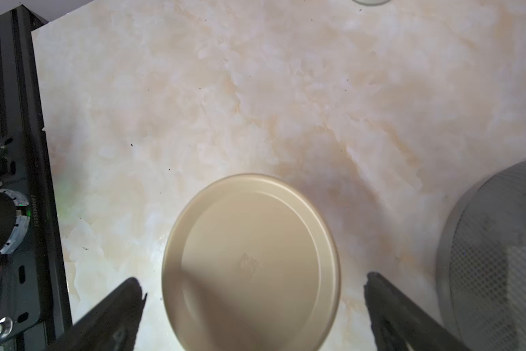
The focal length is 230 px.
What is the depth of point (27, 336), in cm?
20.8
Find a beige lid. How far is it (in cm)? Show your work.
Pixel: (251, 264)
Edges: (162, 273), (339, 271)
Apparent span = √((339 - 162)² + (273 - 271)²) = 177 px
Real span ≈ 7.6 cm
Depth = focal length × real span / apparent span = 230 × 7.6 / 177 = 9.9 cm
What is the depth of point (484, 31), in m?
0.241
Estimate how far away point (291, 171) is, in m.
0.223
